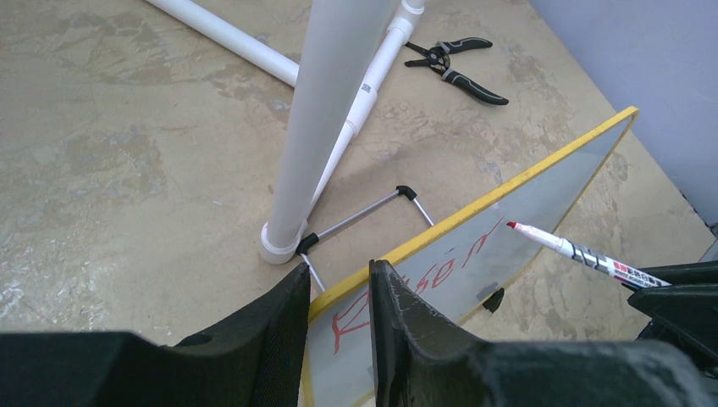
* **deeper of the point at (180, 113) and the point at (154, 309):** point at (180, 113)
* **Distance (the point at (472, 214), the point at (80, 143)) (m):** 0.352
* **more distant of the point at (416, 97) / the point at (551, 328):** point at (416, 97)
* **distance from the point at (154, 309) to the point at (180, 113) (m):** 0.196
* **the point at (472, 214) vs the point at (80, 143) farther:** point at (80, 143)
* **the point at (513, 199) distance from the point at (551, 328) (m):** 0.293
